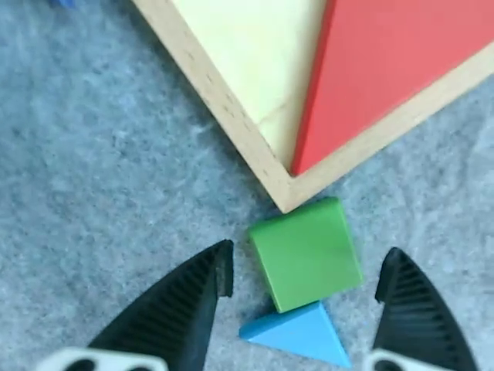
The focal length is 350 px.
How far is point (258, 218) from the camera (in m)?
0.130
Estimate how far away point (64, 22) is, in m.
0.109
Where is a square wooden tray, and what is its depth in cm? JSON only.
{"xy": [244, 53], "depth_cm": 11.3}
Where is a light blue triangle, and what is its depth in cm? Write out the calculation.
Location: (302, 331)
Edges: (294, 353), (306, 305)
Size in the image = sqrt((306 - 294)^2 + (353 - 305)^2) = 49 px
Real size: about 2.0 cm
Distance = focal length * real size / size in the image = 350 * 2.0 / 49 = 14.3 cm
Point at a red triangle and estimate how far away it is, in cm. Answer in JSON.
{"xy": [383, 49], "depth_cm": 10.8}
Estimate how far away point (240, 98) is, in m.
0.116
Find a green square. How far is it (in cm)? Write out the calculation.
Location: (304, 246)
Edges: (263, 270), (350, 239)
Size in the image = sqrt((350 - 263)^2 + (270 - 239)^2) = 92 px
Real size: about 3.4 cm
Distance = focal length * real size / size in the image = 350 * 3.4 / 92 = 12.9 cm
